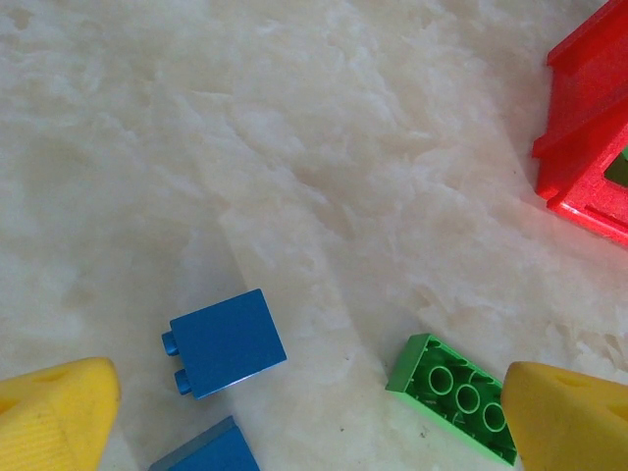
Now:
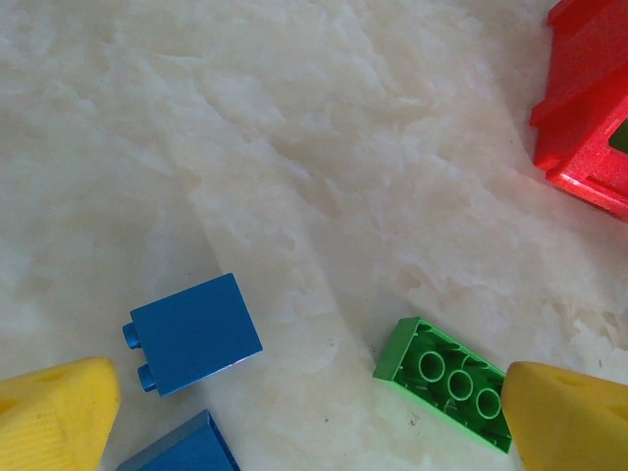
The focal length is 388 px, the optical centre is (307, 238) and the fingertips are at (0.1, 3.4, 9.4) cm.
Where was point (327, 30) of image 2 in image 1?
[344, 70]
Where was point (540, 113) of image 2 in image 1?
[541, 146]
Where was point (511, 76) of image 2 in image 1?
[514, 111]
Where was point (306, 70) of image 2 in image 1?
[325, 105]
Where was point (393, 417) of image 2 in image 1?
[405, 429]
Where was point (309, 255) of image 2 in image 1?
[327, 274]
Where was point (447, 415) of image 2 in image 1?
[456, 427]
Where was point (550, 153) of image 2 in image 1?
[551, 183]
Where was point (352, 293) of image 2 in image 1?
[366, 311]
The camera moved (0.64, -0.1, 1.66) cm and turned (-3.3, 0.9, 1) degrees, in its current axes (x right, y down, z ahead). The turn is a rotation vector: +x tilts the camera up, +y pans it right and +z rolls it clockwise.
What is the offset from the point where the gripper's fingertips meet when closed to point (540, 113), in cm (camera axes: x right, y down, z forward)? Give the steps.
In image 1: (541, 146)
Lens distortion: small
With the camera's turn undone = (541, 146) rotated by (3.3, -0.9, -1) degrees = (535, 119)
Disparity in y = 119 - 113 = 6 px, too small to triangulate
Estimated depth: about 24.1 cm
Right of the camera: about 14.7 cm
Down from the camera: about -7.9 cm
Offset = (right, down, depth) - fingertips = (14.7, -7.9, 24.1) - (0.1, 3.4, 9.4) = (14.6, -11.3, 14.7) cm
Is that point where the fingertips would close? no
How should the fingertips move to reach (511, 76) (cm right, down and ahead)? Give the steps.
In image 1: (514, 111)
Lens distortion: small
With the camera's turn undone = (514, 111) rotated by (3.3, -0.9, -1) degrees = (508, 83)
Disparity in y = 83 - 76 = 7 px, too small to triangulate
Estimated depth: about 25.7 cm
Right of the camera: about 13.7 cm
Down from the camera: about -10.9 cm
Offset = (right, down, depth) - fingertips = (13.7, -10.9, 25.7) - (0.1, 3.4, 9.4) = (13.6, -14.3, 16.3) cm
Is that point where the fingertips would close? no
